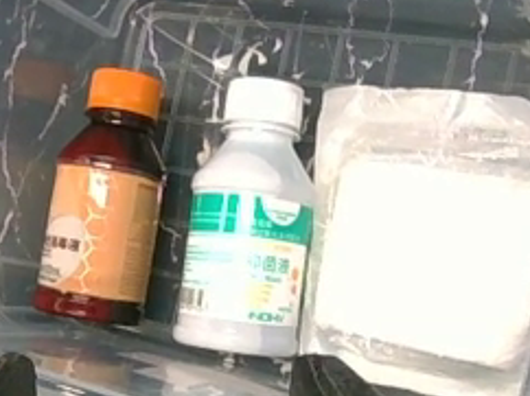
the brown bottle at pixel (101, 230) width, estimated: 4.0 centimeters
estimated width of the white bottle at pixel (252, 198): 4.4 centimeters
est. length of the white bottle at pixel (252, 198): 9.8 centimeters
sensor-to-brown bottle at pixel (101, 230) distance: 32.6 centimeters
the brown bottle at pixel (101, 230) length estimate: 9.8 centimeters
